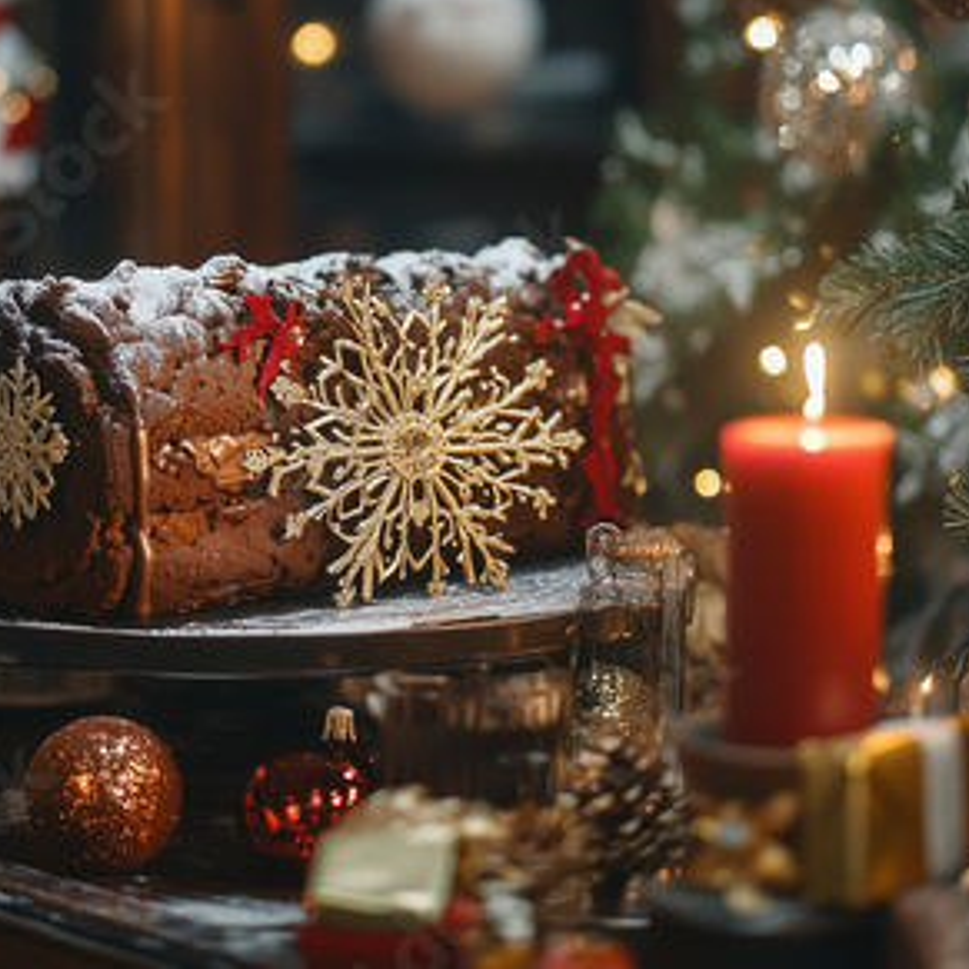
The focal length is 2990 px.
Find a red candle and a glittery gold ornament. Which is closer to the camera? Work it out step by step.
Red candle: pixel (804, 574), depth ≈ 99.1 cm
Glittery gold ornament: pixel (417, 444), depth ≈ 130.4 cm
Depths: 99.1 < 130.4
Answer: red candle
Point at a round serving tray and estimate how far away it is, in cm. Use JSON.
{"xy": [231, 627], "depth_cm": 122.1}
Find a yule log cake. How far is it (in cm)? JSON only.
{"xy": [284, 427], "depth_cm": 129.3}
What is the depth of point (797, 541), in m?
0.990
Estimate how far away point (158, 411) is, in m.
1.249
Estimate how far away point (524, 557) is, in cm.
137.3
